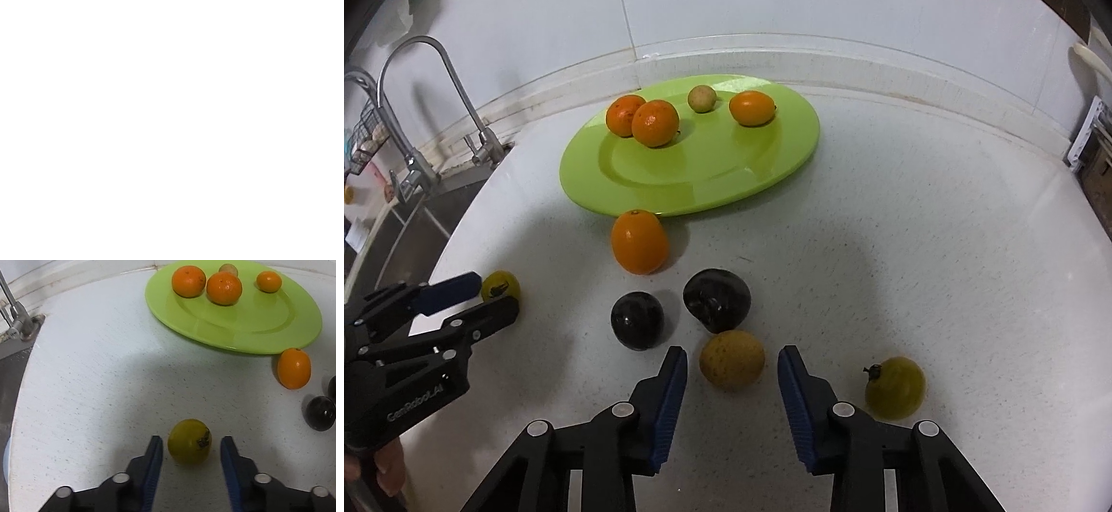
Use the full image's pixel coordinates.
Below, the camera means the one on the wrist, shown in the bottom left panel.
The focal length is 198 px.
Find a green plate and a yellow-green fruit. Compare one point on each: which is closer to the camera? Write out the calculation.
Green plate: pixel (297, 334), depth ~ 17.4 cm
Yellow-green fruit: pixel (189, 445), depth ~ 10.8 cm
Depths: 10.8 < 17.4
Closer: yellow-green fruit
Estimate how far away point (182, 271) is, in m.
0.19
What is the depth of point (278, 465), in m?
0.12
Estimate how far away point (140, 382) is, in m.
0.16
